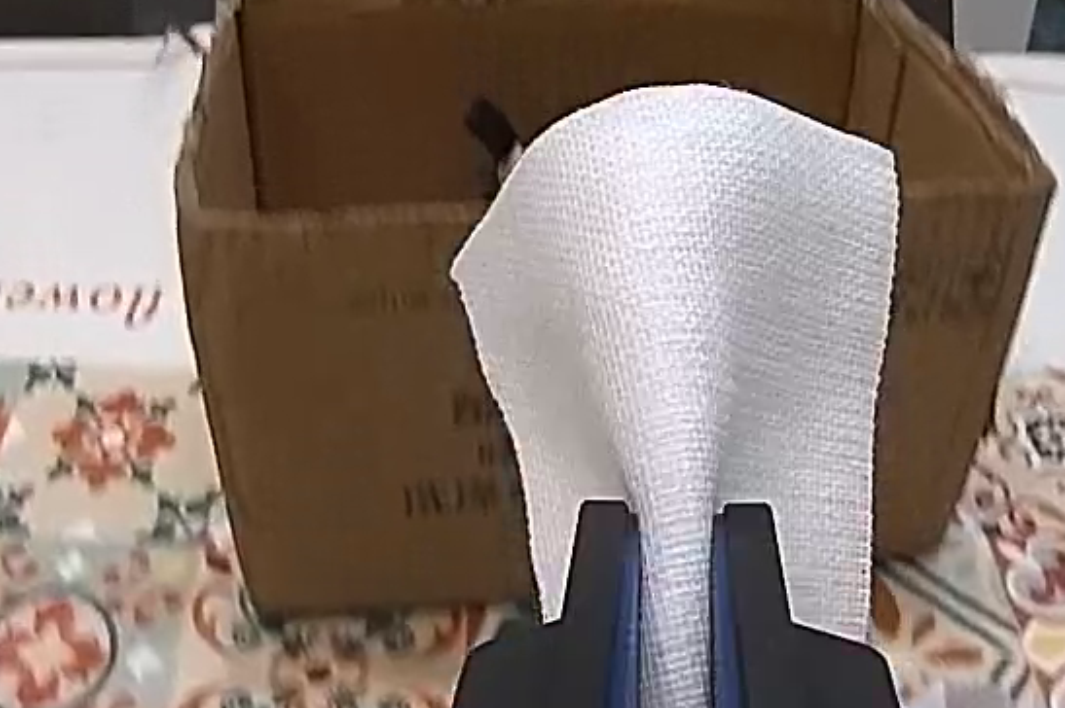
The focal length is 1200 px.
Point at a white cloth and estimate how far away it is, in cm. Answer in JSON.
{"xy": [680, 269], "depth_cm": 13.3}
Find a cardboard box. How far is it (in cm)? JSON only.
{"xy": [333, 172], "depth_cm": 42.2}
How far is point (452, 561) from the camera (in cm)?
34.8
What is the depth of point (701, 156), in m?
0.137
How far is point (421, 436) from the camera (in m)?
0.314
